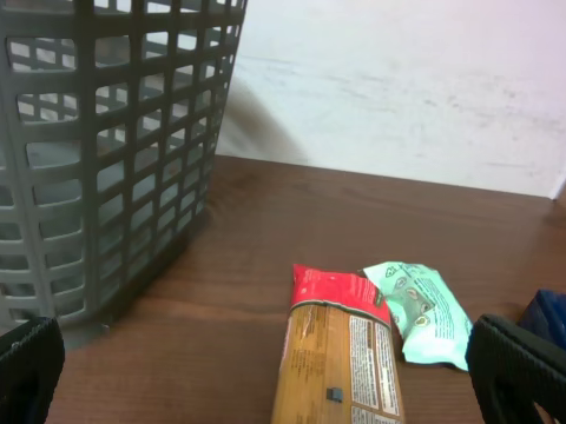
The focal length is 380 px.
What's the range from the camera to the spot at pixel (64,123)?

It's 16.7 cm away.

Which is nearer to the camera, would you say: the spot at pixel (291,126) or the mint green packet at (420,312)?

The mint green packet at (420,312) is closer.

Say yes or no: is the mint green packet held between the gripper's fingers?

No, it isn't

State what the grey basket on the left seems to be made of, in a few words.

Plastic

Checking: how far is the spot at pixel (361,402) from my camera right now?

The camera is 24.7 cm from the spot at pixel (361,402).

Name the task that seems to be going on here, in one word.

Packing

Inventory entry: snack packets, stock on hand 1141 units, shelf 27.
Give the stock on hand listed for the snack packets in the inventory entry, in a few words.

1141 units

